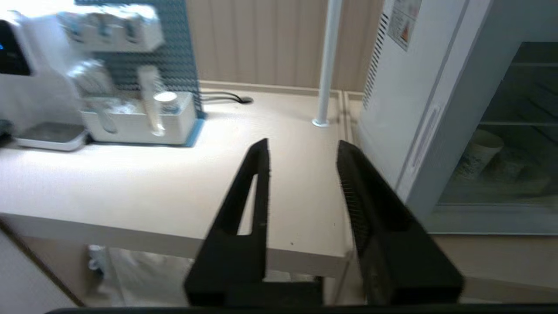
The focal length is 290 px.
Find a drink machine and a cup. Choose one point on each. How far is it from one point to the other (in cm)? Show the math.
Drink machine: at (26, 87), depth ≈ 78.6 cm
Cup: at (480, 152), depth ≈ 60.2 cm
Difference in the image plane ≈ 113.4 cm
Depth difference = 78.6 - 60.2 = 18.4 cm
Total distance = √(difference in the image plane² + depth difference²) = √(113.4² + 18.4²) = 114.9 cm
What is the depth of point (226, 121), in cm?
91.2
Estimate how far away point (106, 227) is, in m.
0.604
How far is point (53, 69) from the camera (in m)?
0.734
